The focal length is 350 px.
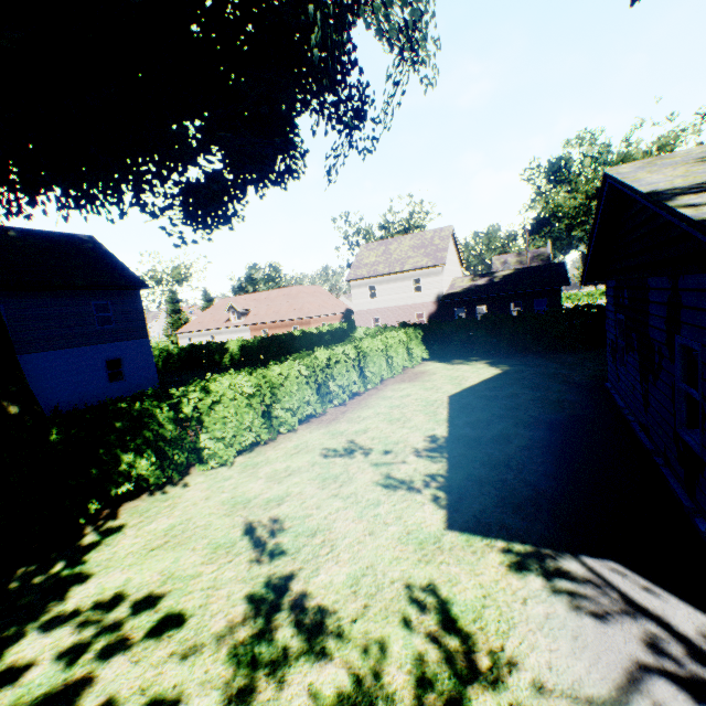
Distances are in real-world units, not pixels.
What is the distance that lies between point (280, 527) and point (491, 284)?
3278cm

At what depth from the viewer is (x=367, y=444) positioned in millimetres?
9734

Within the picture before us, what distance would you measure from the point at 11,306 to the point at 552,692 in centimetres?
2465

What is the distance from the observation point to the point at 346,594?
15.4ft

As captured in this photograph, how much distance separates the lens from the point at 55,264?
2091 centimetres

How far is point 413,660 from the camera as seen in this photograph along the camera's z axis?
3711 mm

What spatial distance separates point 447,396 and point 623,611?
9.55 metres

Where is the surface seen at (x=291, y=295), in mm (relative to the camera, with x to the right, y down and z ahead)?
(-8292, -7844, 47812)

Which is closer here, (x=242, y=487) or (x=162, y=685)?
(x=162, y=685)

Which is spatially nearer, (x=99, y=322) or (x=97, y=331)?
(x=97, y=331)

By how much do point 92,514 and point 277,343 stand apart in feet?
73.9

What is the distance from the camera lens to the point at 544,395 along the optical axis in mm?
12062

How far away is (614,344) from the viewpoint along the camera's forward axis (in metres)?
10.5

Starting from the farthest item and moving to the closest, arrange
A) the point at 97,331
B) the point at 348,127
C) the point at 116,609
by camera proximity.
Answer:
the point at 97,331 → the point at 348,127 → the point at 116,609

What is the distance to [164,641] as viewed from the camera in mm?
4309

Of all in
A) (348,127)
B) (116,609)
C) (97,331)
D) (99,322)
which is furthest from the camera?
(99,322)

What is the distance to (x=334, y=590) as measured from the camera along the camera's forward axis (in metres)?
4.77

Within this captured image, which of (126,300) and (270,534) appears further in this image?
(126,300)

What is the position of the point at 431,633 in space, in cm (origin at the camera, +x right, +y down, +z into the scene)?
(89, 316, 398)

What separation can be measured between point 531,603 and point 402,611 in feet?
5.03

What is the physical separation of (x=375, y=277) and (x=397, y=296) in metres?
3.12

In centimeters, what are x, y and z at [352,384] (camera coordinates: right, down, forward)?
(-2, 128, 1438)

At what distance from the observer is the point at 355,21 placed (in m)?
12.8
